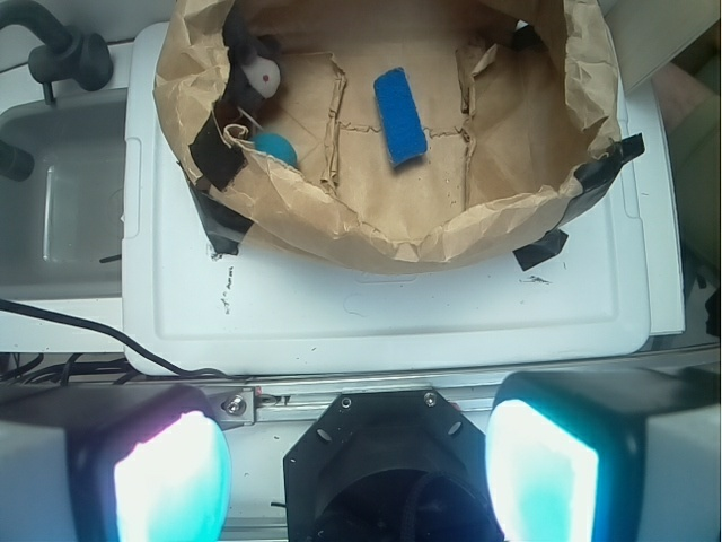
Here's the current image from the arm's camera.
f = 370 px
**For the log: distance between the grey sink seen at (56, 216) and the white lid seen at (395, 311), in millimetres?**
357 millimetres

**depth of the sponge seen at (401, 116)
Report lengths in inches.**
10.9 inches

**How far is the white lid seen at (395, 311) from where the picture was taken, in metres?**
0.284 metres

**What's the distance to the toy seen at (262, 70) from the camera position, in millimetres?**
252 millimetres

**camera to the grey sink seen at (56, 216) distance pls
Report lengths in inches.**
14.4 inches

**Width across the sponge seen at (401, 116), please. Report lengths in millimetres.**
28 millimetres

